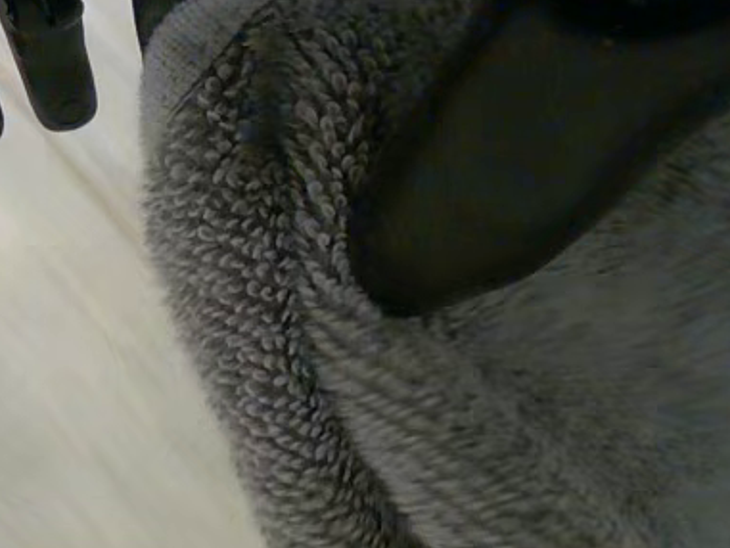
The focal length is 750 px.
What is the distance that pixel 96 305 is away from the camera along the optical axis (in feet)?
1.93

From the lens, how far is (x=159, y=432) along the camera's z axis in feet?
1.85

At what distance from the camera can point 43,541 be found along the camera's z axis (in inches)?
19.82

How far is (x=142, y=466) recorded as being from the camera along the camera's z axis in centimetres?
54.9

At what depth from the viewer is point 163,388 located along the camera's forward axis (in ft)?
1.91

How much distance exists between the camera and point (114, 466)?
542mm

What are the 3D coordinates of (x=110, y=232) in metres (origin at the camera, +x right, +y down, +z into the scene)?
(-0.213, -0.035, 0.616)

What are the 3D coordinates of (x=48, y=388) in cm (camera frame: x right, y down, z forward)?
(-24.2, 8.7, 55.0)

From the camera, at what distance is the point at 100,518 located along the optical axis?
1.714 feet

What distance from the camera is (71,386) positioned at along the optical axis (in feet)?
1.82

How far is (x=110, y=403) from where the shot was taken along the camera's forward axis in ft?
1.84

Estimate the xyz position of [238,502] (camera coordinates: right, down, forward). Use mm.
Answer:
(-97, 176, 560)
